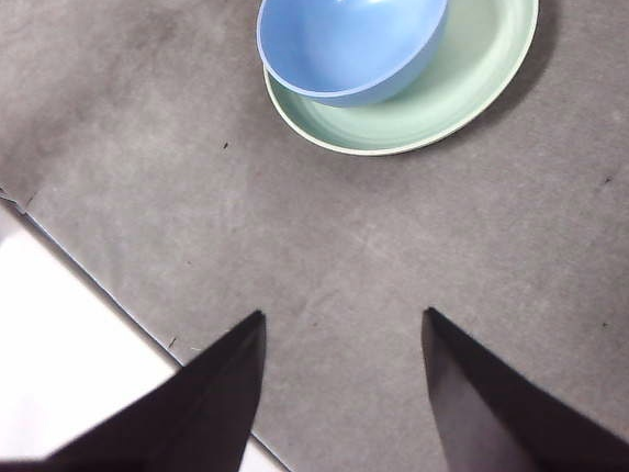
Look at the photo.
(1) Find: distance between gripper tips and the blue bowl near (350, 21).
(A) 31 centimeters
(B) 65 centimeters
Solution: (A) 31 centimeters
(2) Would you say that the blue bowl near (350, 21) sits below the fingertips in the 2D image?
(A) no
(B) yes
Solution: (A) no
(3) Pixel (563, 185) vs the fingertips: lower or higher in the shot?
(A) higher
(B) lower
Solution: (A) higher
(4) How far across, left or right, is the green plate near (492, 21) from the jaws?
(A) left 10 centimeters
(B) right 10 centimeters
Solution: (B) right 10 centimeters
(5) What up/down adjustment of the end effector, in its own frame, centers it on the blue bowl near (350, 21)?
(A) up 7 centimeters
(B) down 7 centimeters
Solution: (A) up 7 centimeters
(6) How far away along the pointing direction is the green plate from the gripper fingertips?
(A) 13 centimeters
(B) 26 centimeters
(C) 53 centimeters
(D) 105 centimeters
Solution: (B) 26 centimeters
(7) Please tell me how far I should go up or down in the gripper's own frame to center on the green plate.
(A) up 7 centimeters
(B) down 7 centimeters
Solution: (A) up 7 centimeters
